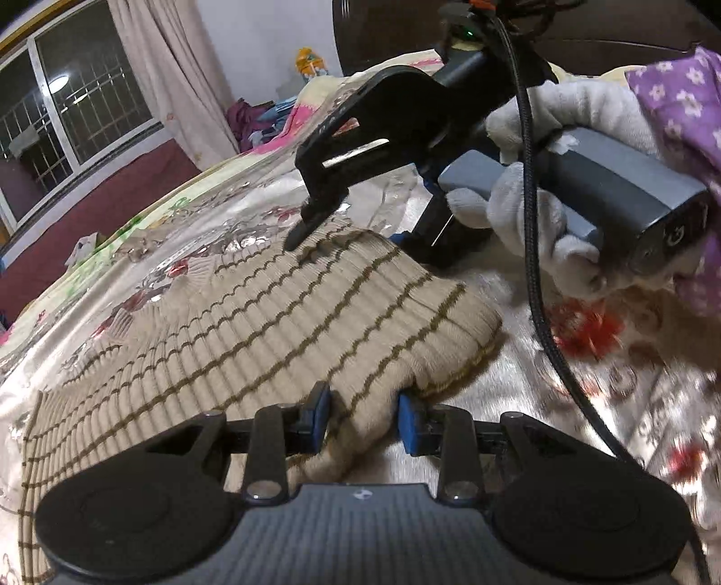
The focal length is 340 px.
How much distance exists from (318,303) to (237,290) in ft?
0.25

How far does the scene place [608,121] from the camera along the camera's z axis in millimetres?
83

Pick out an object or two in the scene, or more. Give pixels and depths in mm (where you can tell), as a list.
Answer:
- window [68,113]
- shiny floral bedspread [609,396]: 120 mm
- purple floral sleeve [685,113]
- black cable [533,252]

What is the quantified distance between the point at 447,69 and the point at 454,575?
0.19 metres

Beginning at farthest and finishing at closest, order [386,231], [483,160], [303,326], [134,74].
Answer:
[134,74], [386,231], [303,326], [483,160]

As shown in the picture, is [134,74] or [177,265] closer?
[177,265]

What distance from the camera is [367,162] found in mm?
169

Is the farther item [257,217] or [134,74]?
[134,74]

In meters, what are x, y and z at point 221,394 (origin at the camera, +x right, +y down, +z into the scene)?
(-0.076, 0.044, 0.166)

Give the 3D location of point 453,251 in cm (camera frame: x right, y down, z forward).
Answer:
(6.2, -4.2, 22.1)

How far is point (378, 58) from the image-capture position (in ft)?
3.23

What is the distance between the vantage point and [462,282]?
21.2 cm

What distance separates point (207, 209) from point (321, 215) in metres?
0.53

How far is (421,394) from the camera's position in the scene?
147mm

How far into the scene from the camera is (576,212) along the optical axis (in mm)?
96

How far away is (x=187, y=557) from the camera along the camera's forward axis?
0.04m

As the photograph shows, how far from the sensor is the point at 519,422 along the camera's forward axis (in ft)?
0.29

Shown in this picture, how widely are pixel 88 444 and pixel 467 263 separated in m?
0.29
